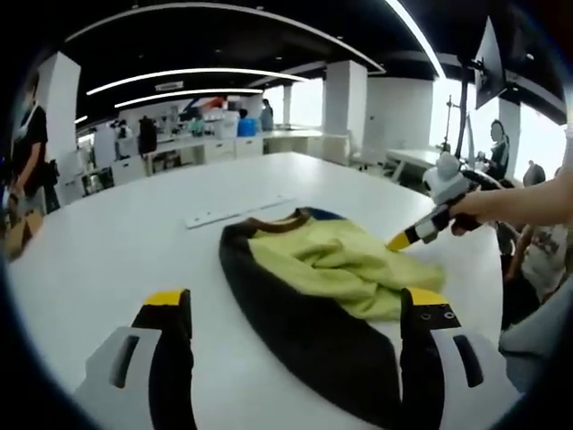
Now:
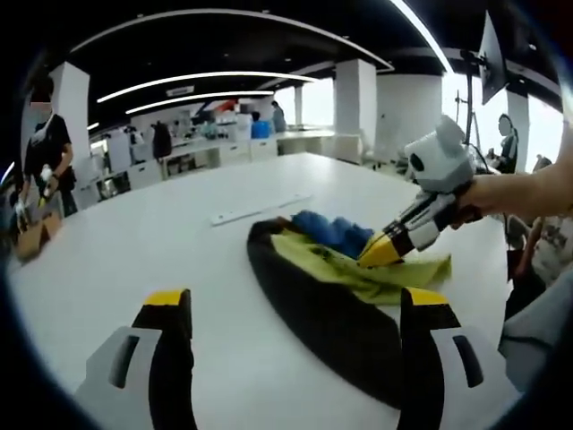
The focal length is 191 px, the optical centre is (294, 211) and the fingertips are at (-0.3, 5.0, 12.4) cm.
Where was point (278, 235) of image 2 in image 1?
[255, 239]
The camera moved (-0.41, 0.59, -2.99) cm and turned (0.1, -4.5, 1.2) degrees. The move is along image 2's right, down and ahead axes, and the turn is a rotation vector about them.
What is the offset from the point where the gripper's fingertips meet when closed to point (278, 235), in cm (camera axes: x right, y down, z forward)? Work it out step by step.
Match in image 1: (255, 239)
Lens distortion: small
Corrected for the turn = (255, 239) rotated by (-0.1, 4.5, -1.2) degrees = (271, 240)
Disparity in x = 271 - 278 = -7 px, too small to triangulate
Depth ≈ 33.6 cm
Right of the camera = (x - centre x) * depth / focal length = (278 - 294) * 33.6 / 191 = -2.8 cm
Down from the camera = (y - centre y) * depth / focal length = (235 - 211) * 33.6 / 191 = 4.2 cm
From the fingertips = (right, down, depth) - fingertips = (-2.8, 4.2, 33.6) - (-0.3, 5.0, 12.4) = (-2.5, -0.8, 21.2) cm
Would the fingertips close on that exact spot? no
